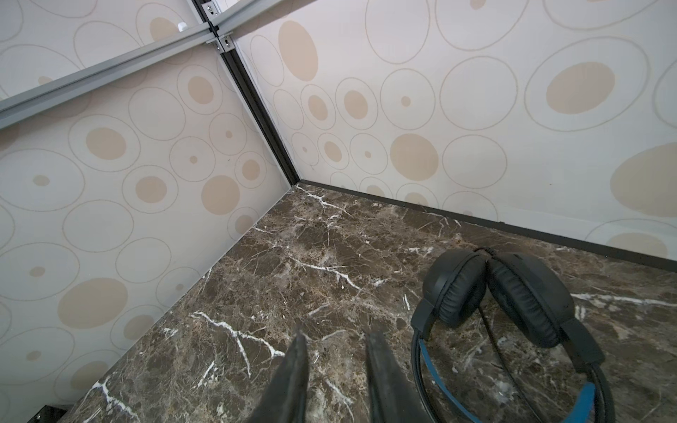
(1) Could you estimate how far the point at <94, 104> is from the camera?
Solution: ~45.2 cm
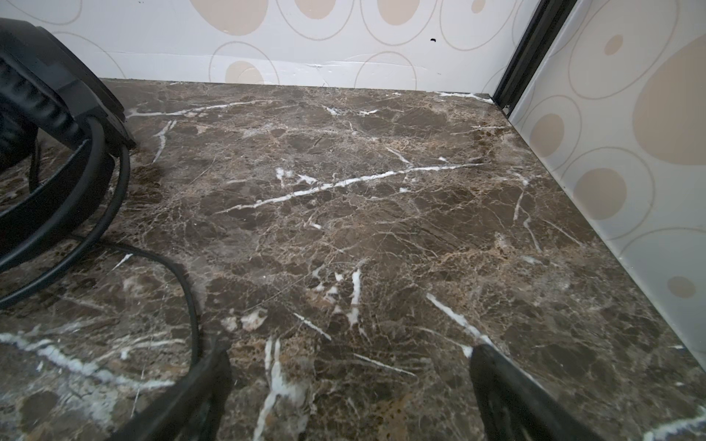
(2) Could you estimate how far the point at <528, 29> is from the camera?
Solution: ~35.5 cm
